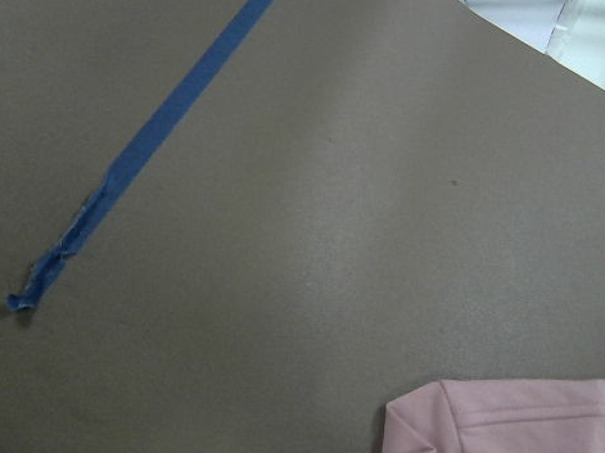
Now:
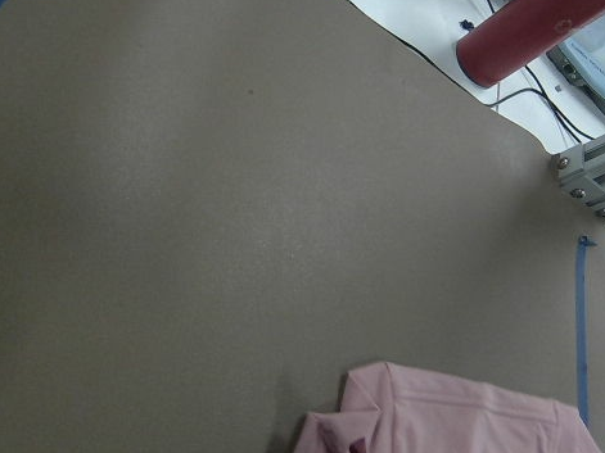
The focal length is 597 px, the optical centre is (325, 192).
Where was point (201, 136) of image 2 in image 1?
[397, 240]
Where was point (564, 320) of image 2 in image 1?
out of view
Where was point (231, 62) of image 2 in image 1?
[430, 149]
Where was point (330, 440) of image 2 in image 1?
out of view
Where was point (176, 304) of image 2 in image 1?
out of view
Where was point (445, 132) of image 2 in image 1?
out of view
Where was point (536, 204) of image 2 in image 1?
out of view
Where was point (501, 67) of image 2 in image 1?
out of view
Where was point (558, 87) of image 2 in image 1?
out of view
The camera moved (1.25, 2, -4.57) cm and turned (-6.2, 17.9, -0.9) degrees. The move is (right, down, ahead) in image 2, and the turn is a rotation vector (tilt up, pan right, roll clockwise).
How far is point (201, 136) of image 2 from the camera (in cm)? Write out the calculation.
Same point in image 1: (397, 240)
Lens distortion: small
Corrected for the turn = (397, 240) rotated by (6.2, -17.9, 0.9) degrees = (208, 175)
Parallax in y = 175 - 136 = 39 px
Pixels from centre = 175 - 192 = -17 px
Depth = (focal length × move down - pixels from centre × move ahead) / parallax = (597 × 2 - (-17) × (-4.57)) / 39 = (1194 - 77.69) / 39 = 1116.31 / 39 = 28.6 cm
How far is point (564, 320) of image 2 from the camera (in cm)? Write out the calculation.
Same point in image 1: out of view, so can't triangulate
Depth by eye ≈ 40.4 cm
